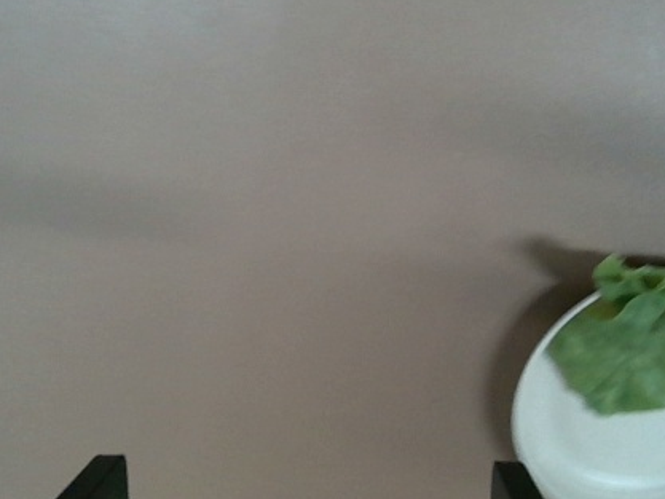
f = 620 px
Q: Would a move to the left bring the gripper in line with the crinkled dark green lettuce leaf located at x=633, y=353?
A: No
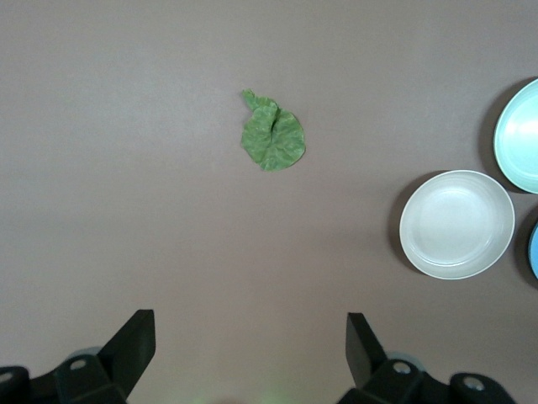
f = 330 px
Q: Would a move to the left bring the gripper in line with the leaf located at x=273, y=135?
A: No
